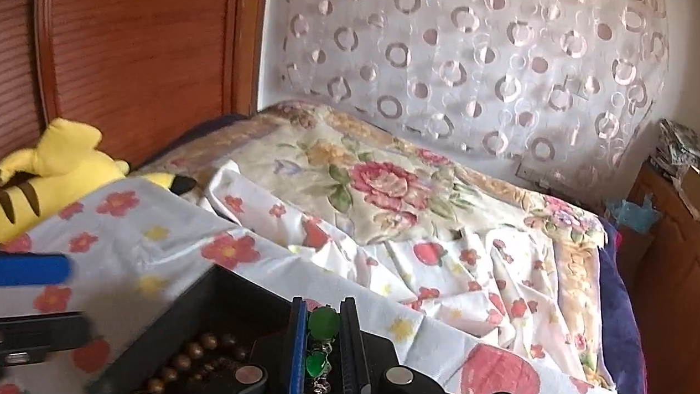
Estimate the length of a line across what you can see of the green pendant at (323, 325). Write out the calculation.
True span: about 1.2 cm
Edge pixels: (323, 306), (323, 340)
Span in the image = 340 - 306 = 34 px
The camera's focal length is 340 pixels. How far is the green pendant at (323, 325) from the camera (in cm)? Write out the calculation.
Distance = focal length * true span / span in the image = 340 * 1.2 / 34 = 12.0 cm
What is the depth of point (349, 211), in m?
0.86
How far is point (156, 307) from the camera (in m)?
0.25
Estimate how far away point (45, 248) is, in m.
0.28
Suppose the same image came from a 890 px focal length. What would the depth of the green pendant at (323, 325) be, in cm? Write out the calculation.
Distance = focal length * true span / span in the image = 890 * 1.2 / 34 = 31.4 cm
